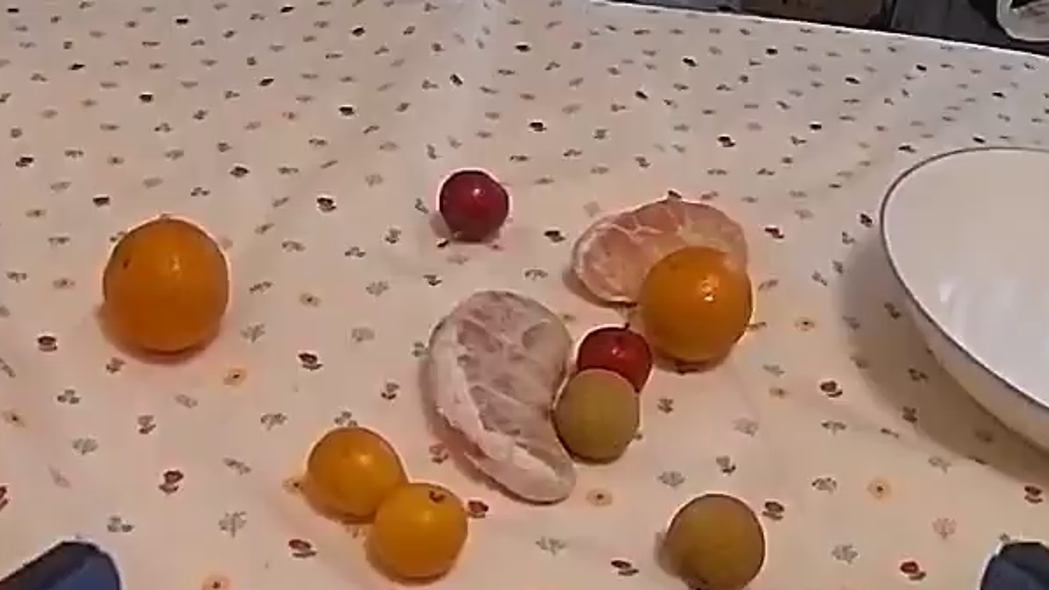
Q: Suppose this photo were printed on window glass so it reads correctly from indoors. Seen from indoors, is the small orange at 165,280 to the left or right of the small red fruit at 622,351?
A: Left
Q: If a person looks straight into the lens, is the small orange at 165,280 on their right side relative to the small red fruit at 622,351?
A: Yes
